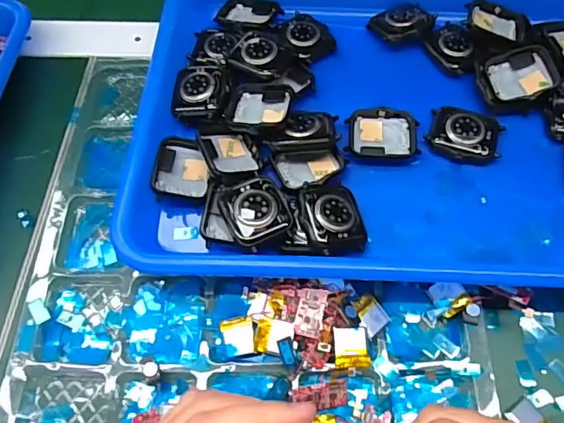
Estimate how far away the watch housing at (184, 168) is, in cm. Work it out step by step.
Endpoints: (180, 138), (180, 197)
Physical size ~ 3.7 cm
Size in the image = 197 - 138 = 59 px
Focal length ~ 490 px
Depth = focal length * physical size / size in the image = 490 * 3.7 / 59 = 30.7 cm
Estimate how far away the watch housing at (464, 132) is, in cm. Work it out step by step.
Endpoints: (425, 137), (498, 154)
Physical size ~ 4.8 cm
Size in the image = sqrt((498 - 425)**2 + (154 - 137)**2) = 75 px
Depth = focal length * physical size / size in the image = 490 * 4.8 / 75 = 31.4 cm
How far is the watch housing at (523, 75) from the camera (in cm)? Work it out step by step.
Endpoints: (480, 93), (557, 68)
Physical size ~ 5.4 cm
Size in the image = sqrt((557 - 480)**2 + (93 - 68)**2) = 81 px
Depth = focal length * physical size / size in the image = 490 * 5.4 / 81 = 32.7 cm
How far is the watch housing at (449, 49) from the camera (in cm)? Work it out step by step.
Endpoints: (450, 22), (450, 75)
Physical size ~ 3.8 cm
Size in the image = 75 - 22 = 53 px
Depth = focal length * physical size / size in the image = 490 * 3.8 / 53 = 35.1 cm
